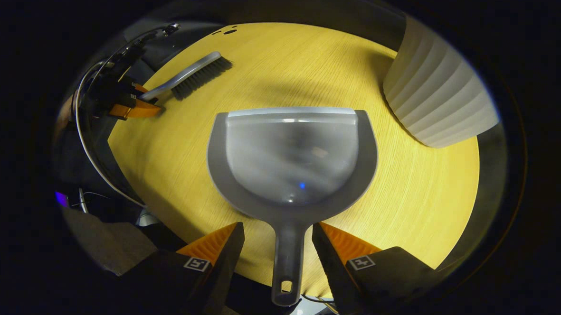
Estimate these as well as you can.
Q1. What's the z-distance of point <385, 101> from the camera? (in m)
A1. 0.221

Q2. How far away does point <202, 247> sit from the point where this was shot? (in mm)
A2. 86

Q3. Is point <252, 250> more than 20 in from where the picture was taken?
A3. No

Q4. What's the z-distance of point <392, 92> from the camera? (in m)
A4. 0.180

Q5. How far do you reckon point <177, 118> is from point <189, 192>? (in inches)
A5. 6.6

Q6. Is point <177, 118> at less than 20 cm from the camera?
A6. No

